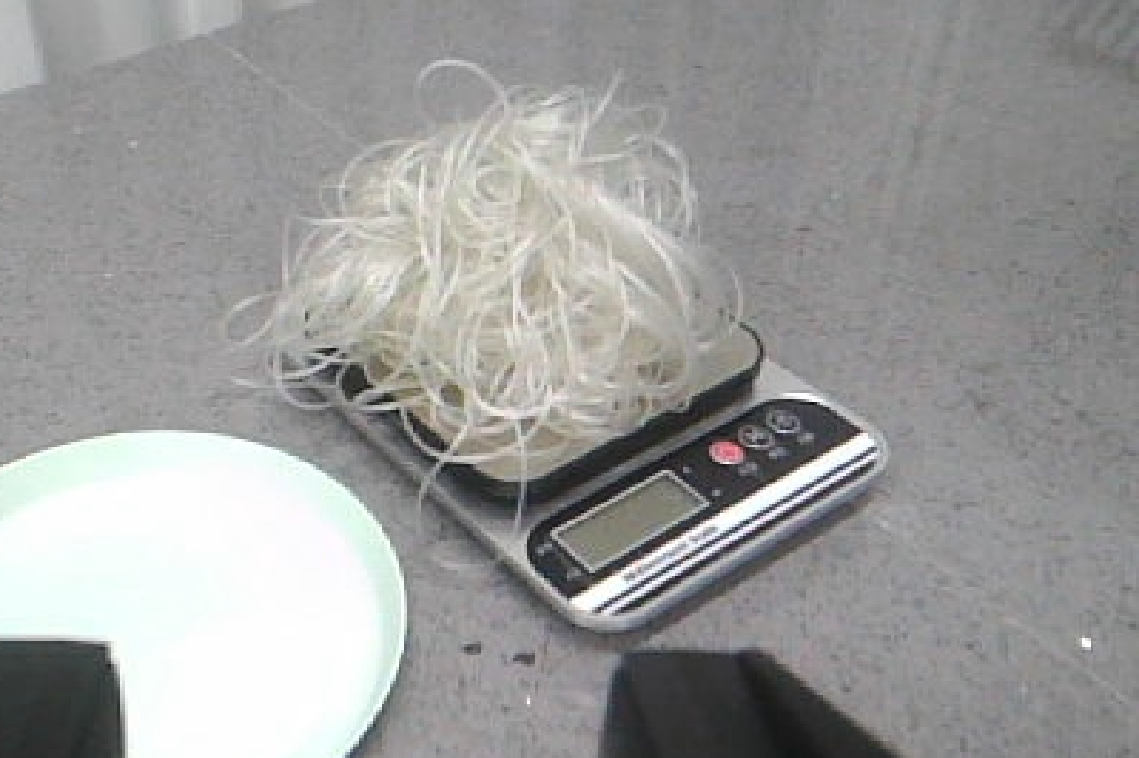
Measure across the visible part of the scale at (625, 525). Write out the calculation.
Actual size ≈ 15.8 cm
Edge pixels: (460, 521), (885, 439)
Size in the image = √((885 - 460)² + (521 - 439)²) = 433 px
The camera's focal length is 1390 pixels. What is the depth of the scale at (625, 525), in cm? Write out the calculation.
Distance from the camera = focal length × actual size / size in the image = 1390 × 15.8 / 433 = 50.7 cm
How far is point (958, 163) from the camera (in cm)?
68.9
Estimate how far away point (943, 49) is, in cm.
78.4
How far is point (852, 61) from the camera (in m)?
0.779
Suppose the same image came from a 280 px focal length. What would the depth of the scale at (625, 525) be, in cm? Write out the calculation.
Distance from the camera = focal length × actual size / size in the image = 280 × 15.8 / 433 = 10.2 cm
